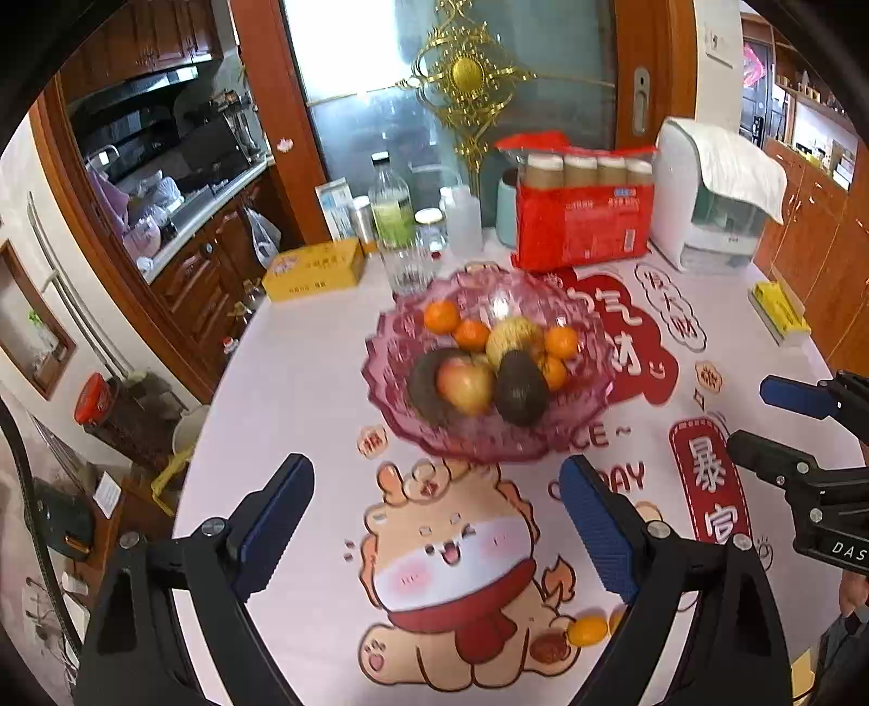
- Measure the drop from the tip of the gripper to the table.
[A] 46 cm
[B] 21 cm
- B
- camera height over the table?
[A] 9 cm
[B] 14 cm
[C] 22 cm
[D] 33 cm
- D
